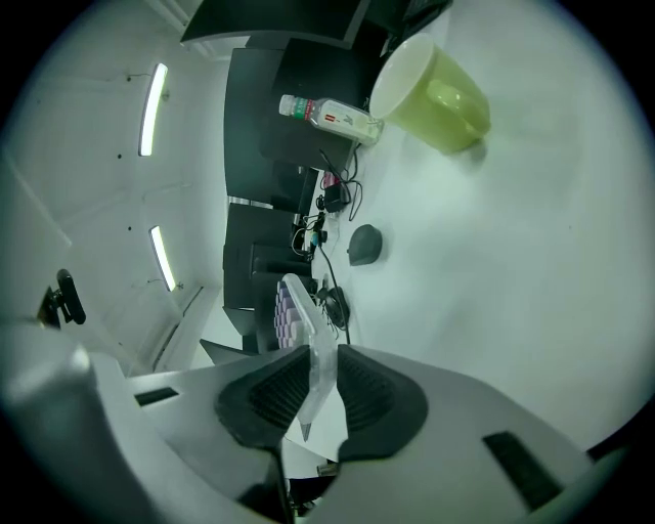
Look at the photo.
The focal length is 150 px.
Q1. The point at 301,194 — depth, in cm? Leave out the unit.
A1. 62.9

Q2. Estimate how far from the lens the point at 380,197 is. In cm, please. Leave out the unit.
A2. 24.8

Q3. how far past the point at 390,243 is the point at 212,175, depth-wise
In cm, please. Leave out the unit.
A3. 200.1

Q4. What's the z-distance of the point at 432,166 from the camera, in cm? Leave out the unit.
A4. 14.4

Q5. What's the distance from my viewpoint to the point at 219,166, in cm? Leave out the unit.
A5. 216.4

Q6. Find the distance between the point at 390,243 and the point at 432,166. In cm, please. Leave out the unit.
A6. 11.6

